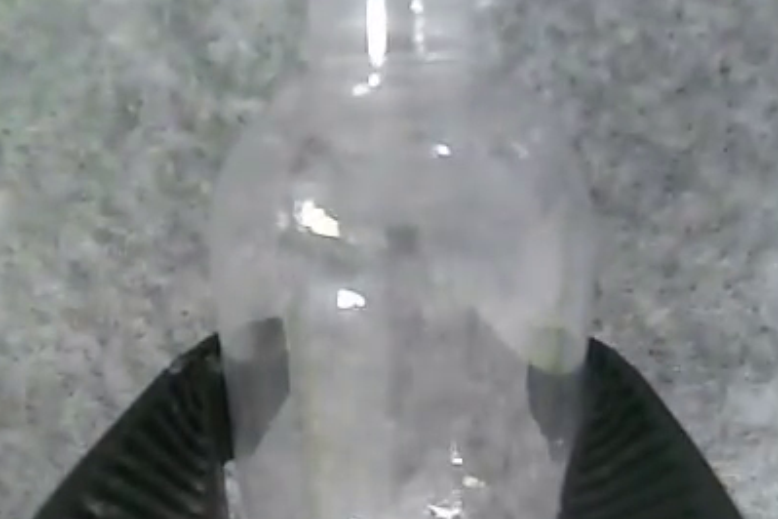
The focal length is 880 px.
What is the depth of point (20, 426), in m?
0.146
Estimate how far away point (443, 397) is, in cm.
12.8
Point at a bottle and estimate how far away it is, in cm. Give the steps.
Location: (402, 223)
Edges: (217, 297), (589, 297)
Apparent size = 589 − 217 = 372 px
Real size ≈ 5.6 cm
Depth = focal length × real size ÷ apparent size = 880 × 5.6 ÷ 372 = 13.2 cm
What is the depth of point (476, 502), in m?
0.134
